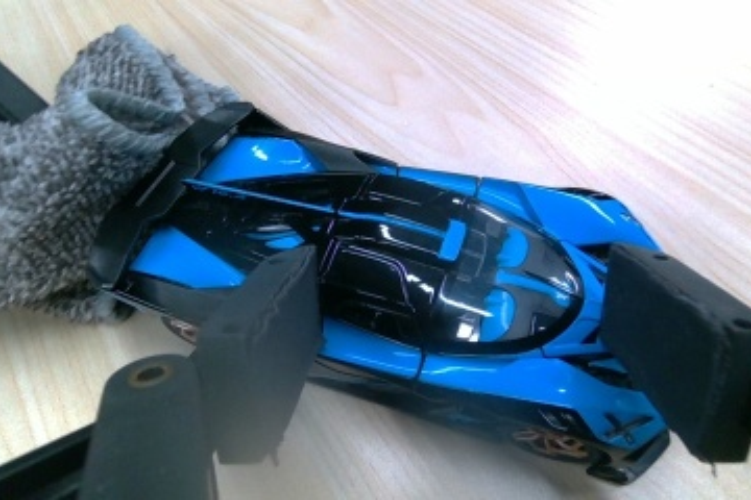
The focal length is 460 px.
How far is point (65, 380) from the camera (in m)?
0.126
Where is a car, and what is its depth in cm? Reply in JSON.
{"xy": [462, 259], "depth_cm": 10.4}
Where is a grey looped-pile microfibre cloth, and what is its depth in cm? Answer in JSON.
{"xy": [63, 161], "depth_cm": 11.0}
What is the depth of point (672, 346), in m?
0.070
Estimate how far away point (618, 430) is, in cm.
9.0
